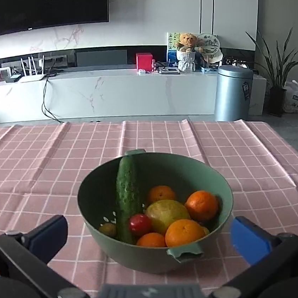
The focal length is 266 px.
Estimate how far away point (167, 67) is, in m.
1.95
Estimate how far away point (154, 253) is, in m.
0.25
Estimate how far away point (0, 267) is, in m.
0.08
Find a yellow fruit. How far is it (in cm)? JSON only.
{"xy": [166, 213], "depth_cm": 31.5}
